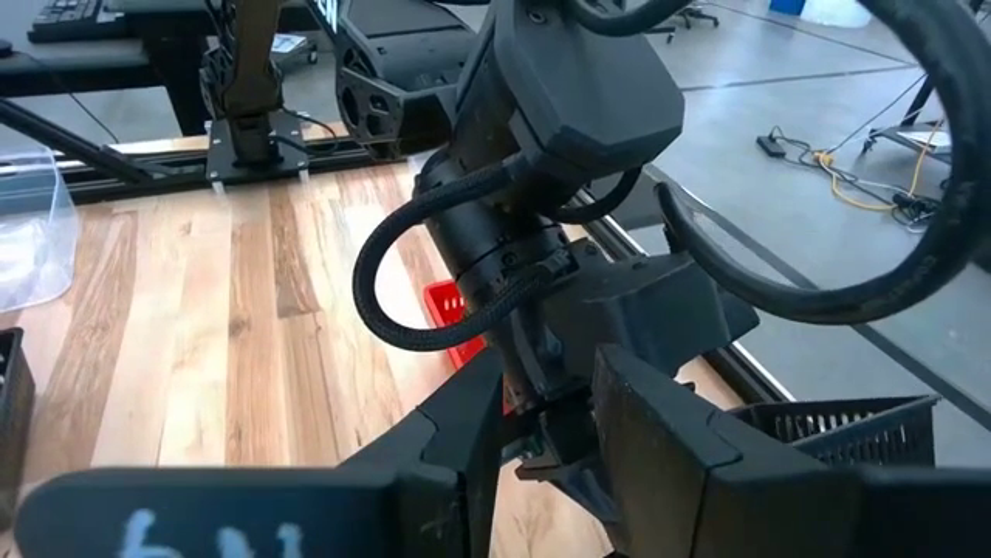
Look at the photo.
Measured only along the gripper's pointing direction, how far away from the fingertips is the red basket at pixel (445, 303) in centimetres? 30.7 centimetres
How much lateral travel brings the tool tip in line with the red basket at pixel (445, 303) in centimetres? 6.1 centimetres left
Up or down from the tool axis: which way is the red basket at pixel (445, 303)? down
